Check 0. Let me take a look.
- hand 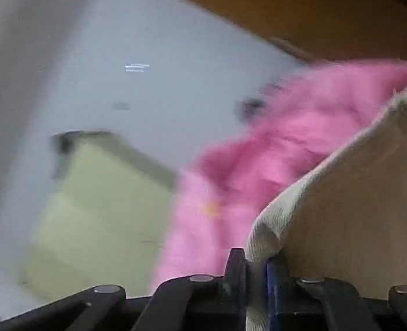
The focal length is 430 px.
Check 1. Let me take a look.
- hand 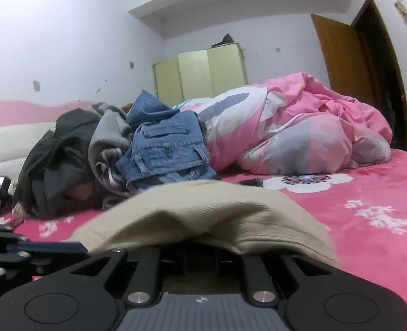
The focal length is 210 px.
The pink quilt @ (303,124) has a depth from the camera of 56 cm.
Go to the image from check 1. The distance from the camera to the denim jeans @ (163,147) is 51 cm.
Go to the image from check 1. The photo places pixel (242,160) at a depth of 65 cm.
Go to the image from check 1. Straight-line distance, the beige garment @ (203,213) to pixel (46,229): 43 cm.
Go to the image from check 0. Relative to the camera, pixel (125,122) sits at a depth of 281 cm.
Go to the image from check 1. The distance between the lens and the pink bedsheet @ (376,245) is 15 cm.
